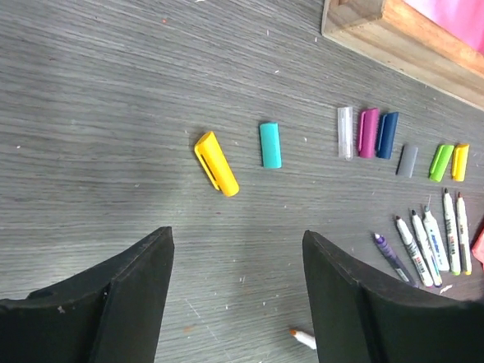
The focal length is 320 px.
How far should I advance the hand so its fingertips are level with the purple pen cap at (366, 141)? 12.6 cm
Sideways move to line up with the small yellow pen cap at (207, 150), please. 1.8 cm left
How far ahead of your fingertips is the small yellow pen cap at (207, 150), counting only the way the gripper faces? 6.1 cm
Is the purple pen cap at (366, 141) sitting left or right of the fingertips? Right
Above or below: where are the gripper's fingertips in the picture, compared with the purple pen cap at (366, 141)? Below
